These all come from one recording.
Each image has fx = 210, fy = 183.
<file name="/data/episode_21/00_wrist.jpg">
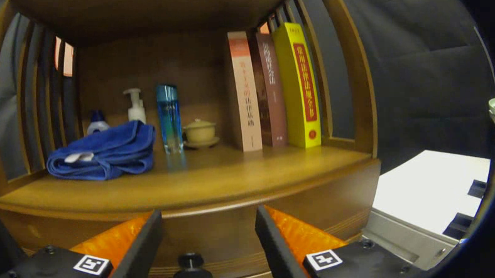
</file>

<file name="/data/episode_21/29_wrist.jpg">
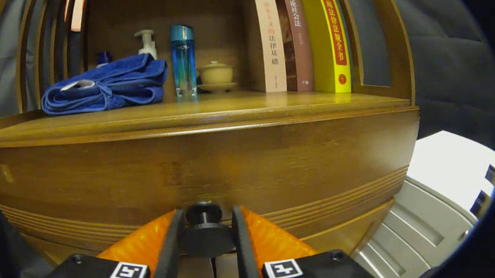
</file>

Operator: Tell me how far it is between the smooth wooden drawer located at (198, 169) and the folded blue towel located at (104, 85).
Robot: Just about 6.9 inches.
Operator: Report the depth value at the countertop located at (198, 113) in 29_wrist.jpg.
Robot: 5.5 inches from the camera.
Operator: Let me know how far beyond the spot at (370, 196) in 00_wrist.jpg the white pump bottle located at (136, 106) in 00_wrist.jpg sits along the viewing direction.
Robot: About 7.4 inches further away.
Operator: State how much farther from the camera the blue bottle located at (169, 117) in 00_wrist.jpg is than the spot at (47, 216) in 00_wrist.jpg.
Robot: That's about 12.7 inches.
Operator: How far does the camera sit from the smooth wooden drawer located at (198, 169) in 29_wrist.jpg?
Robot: The depth is 5.4 inches.
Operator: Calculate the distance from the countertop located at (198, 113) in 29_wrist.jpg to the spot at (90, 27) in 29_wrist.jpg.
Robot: Approximately 19.8 inches.
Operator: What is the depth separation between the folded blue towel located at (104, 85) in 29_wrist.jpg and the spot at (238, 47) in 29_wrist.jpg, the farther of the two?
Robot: Close to 10.6 inches.
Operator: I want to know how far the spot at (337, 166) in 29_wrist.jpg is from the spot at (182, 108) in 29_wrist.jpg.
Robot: I get 5.9 inches.
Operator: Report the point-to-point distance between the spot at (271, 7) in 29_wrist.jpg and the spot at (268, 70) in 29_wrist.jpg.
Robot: Straight line: 5.5 inches.
